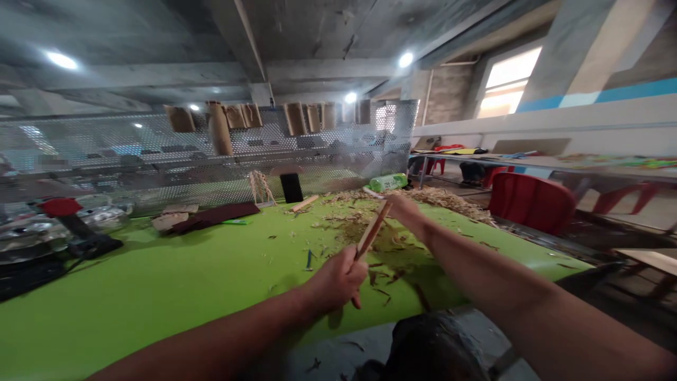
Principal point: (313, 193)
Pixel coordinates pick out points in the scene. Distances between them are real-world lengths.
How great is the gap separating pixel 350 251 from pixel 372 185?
61.8 centimetres

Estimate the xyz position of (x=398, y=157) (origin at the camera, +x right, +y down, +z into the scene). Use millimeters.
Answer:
(412, -234, 817)

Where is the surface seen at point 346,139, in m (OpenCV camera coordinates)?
(1.021, -2.274, 5.348)

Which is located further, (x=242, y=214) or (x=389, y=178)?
(x=389, y=178)

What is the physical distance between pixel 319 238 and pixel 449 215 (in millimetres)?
424

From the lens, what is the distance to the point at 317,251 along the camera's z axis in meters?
0.41

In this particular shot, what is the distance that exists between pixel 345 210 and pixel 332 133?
6722mm

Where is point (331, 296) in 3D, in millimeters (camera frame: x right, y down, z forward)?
(22, 178, 218)

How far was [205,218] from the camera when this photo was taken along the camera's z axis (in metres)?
0.63

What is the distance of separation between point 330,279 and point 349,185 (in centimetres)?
74.7

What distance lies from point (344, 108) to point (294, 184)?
7.38m

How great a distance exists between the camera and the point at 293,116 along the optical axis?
0.63 m

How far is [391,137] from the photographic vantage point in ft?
2.54

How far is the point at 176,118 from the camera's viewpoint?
547mm

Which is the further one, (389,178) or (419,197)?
(389,178)

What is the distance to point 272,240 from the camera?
0.48 meters

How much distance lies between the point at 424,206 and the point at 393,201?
25.1 centimetres

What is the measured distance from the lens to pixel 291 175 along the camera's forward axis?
0.74 metres

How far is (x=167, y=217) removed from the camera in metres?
0.65

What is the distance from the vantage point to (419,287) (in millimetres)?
296
